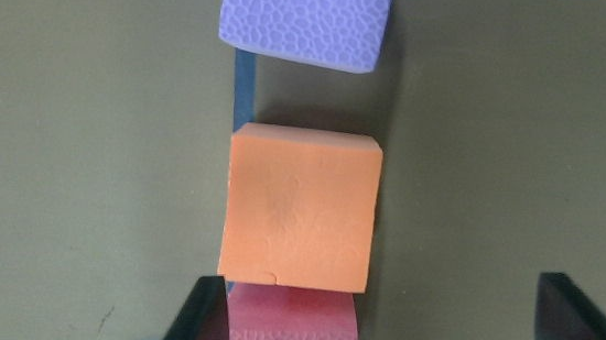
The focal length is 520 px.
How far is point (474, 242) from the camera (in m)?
0.27
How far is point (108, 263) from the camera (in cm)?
26.5
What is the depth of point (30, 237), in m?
0.26
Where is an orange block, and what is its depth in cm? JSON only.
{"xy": [304, 185], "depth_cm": 20.2}
